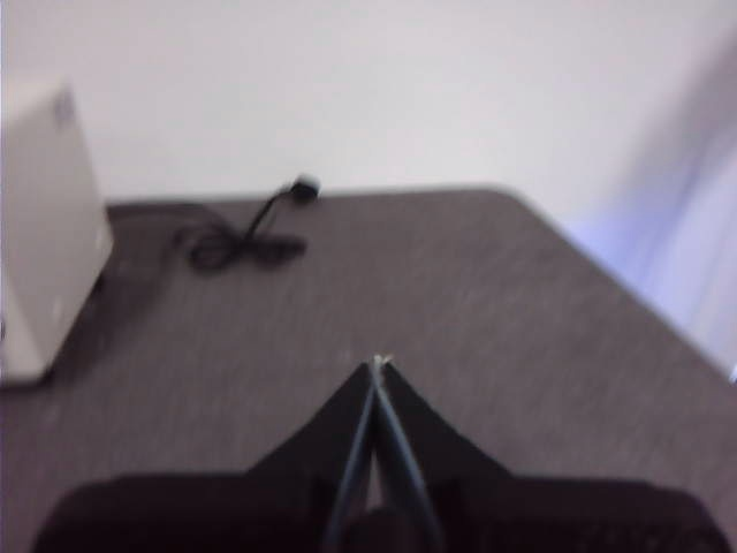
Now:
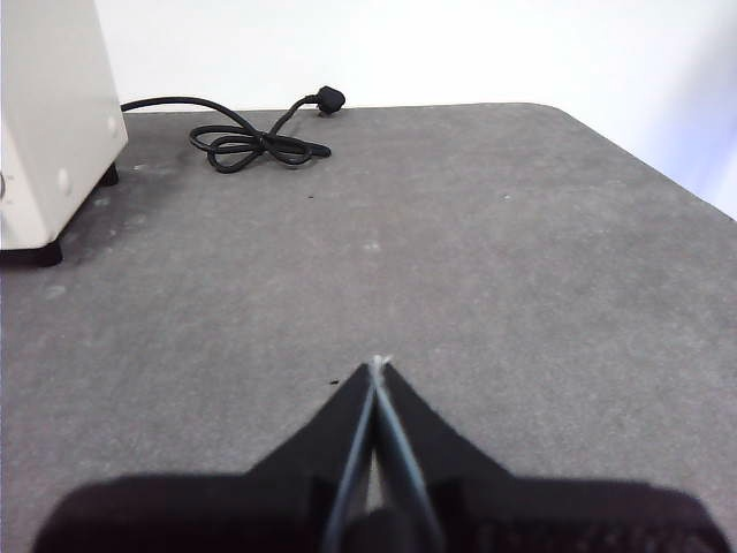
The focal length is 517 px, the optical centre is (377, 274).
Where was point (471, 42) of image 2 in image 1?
[436, 135]
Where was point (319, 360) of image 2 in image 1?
hidden
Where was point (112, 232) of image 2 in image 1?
[100, 344]
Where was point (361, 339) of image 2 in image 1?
hidden
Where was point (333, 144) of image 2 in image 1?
[308, 237]
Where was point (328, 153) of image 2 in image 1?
[304, 248]
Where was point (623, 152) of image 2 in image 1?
[574, 244]
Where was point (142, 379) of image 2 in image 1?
hidden
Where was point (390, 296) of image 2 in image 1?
hidden
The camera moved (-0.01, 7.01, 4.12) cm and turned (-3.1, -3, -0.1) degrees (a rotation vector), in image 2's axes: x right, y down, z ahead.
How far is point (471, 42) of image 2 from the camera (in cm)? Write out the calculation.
Same point in image 1: (436, 135)
Lens distortion: small
Corrected for the turn = (436, 135) rotated by (3.1, 3, 0.1) degrees = (465, 103)
Parallax in y = 103 − 42 = 61 px
Pixels from centre = 103 − 274 = -171 px
Depth = (focal length × move down − pixels from centre × move ahead) / parallax = (517 × 7.01 − (-171) × 4.12) / 61 = (3624.17 − (-704.52)) / 61 = 4328.69 / 61 = 71.0 cm
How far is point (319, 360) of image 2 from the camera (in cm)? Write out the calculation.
Same point in image 1: hidden, so can't triangulate
Depth ≈ 30.7 cm
